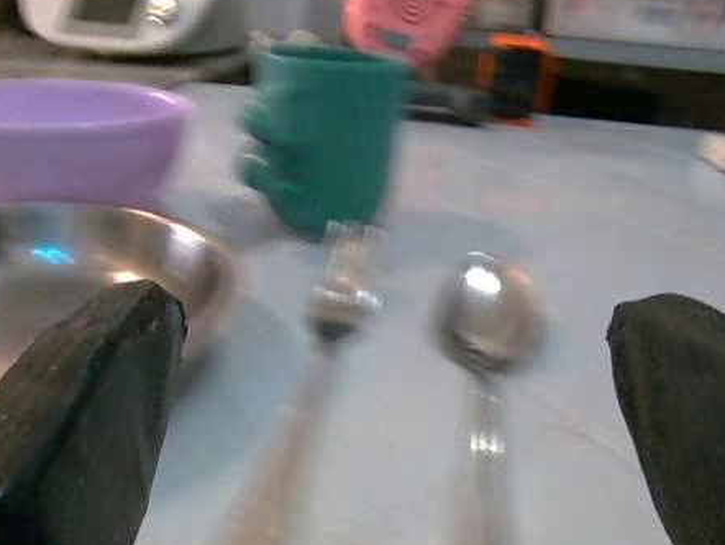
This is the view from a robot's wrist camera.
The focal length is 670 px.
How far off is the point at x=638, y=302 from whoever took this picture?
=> 0.097 m
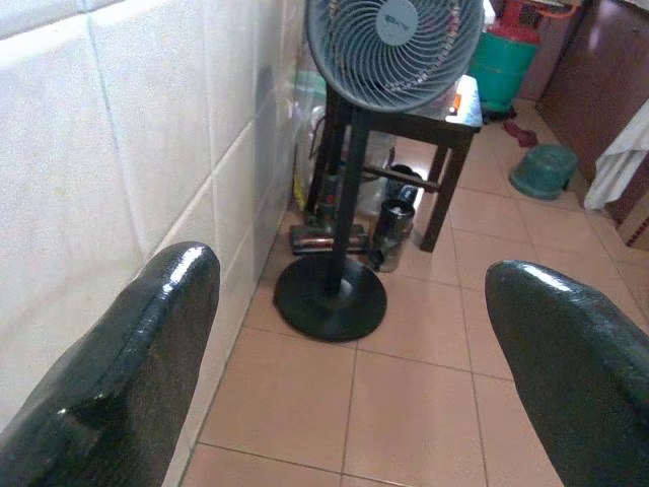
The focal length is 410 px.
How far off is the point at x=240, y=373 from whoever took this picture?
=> 0.865 m
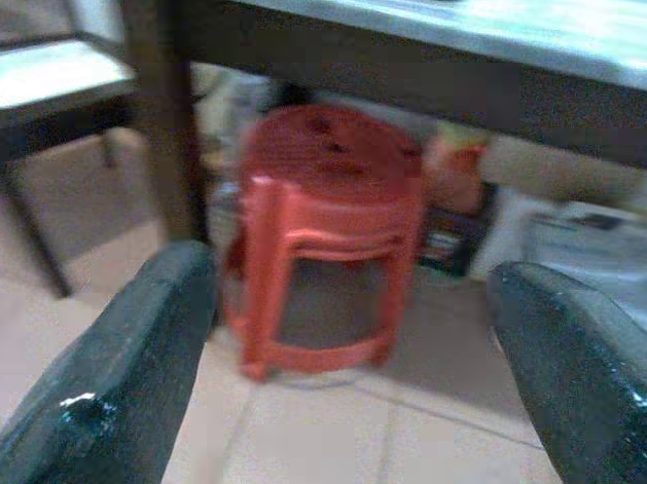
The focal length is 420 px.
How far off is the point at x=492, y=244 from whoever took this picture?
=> 1.028 m
